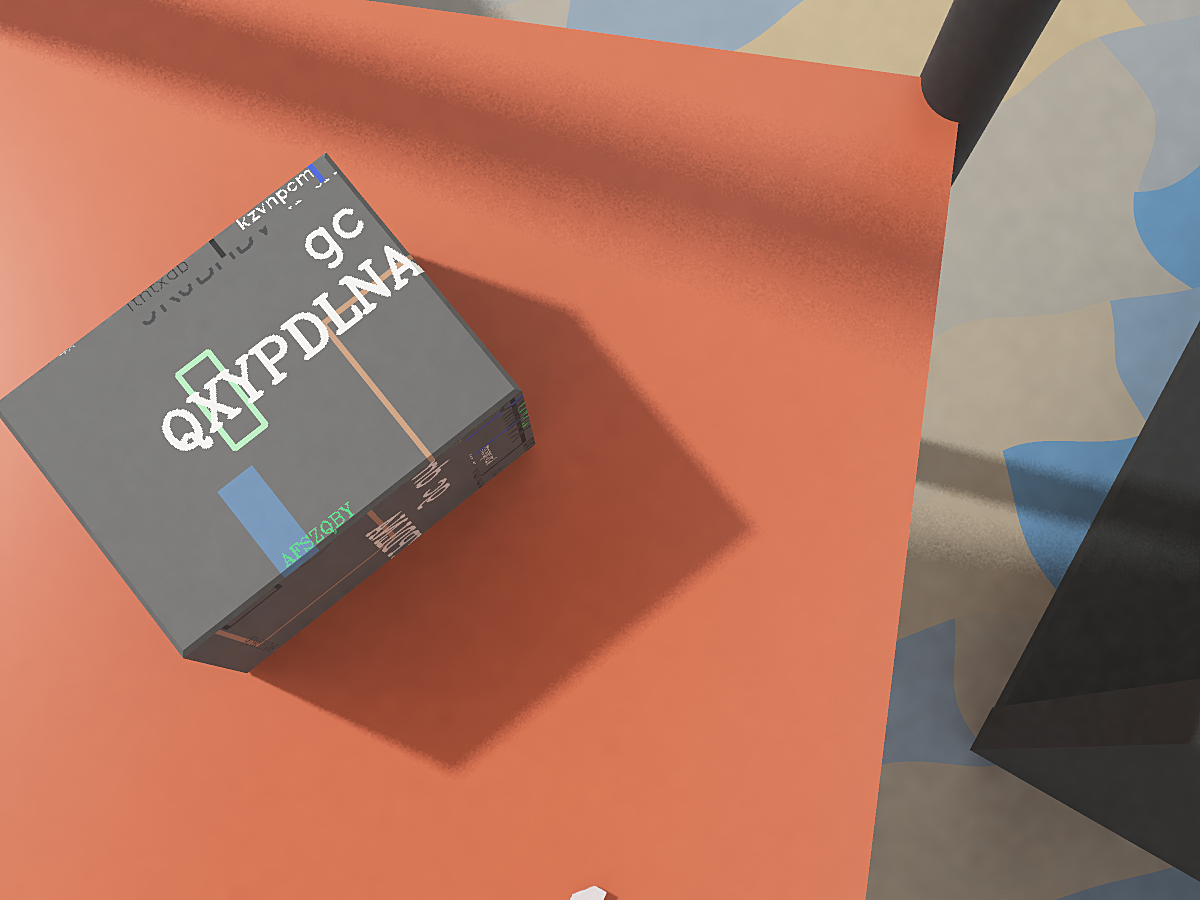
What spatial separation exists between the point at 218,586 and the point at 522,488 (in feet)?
0.220

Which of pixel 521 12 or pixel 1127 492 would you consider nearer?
pixel 1127 492

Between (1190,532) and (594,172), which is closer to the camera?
(594,172)

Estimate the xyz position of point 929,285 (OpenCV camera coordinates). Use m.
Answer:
(0.060, -0.030, 0.312)

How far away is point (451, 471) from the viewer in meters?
0.276

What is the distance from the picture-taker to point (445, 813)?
11.65 inches

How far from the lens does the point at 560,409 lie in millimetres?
308

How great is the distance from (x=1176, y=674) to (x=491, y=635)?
38.5cm

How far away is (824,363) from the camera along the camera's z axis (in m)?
0.310

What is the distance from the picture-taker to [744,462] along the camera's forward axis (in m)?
0.306

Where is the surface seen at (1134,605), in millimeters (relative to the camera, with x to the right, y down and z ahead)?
(192, 56, 616)

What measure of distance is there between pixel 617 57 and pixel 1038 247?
1.232 feet

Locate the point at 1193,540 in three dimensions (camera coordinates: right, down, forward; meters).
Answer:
(0.214, 0.033, 0.620)

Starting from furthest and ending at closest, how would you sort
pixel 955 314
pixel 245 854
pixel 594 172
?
pixel 955 314
pixel 594 172
pixel 245 854

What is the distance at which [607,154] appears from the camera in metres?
0.317

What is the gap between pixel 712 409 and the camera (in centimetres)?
30.8

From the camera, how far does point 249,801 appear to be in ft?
0.973

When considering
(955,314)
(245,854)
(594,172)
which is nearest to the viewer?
(245,854)

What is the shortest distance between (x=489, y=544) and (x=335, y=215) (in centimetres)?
6.9

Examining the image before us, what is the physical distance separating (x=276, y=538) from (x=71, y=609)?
0.065 meters

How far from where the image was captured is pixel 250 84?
0.320 metres

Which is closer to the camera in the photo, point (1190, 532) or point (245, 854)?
point (245, 854)

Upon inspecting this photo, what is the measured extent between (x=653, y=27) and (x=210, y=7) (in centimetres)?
37.4
